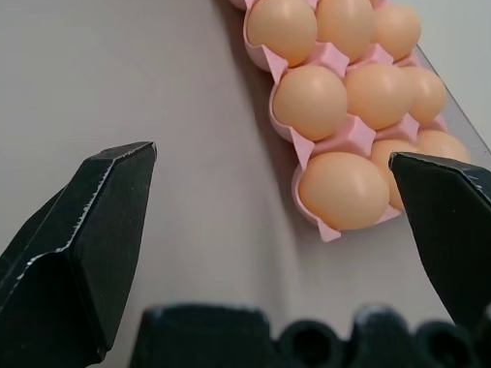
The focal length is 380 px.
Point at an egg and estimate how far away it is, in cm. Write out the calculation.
Pixel: (310, 94)
Edges: (280, 81), (344, 119)
Size in pixels = √((344 − 280)² + (119 − 81)²) = 74 px
Actual size ≈ 3.9 cm
Distance from the camera = focal length × actual size / size in pixels = 380 × 3.9 / 74 = 20.0 cm
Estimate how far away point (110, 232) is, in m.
0.070
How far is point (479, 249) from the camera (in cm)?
6.9
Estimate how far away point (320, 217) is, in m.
0.190
